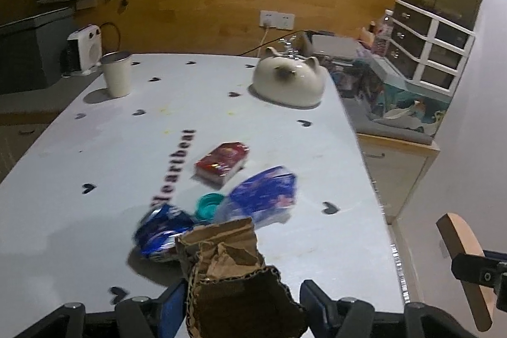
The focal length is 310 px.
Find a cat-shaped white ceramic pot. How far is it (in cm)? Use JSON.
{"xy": [287, 81], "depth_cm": 65.6}
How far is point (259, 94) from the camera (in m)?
0.727
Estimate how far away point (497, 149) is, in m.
0.732
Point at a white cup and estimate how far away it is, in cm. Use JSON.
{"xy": [117, 75], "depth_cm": 65.0}
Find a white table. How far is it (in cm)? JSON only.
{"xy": [38, 202], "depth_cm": 44.3}
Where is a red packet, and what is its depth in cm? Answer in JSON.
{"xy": [223, 162], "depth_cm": 49.1}
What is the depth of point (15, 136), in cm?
119.7
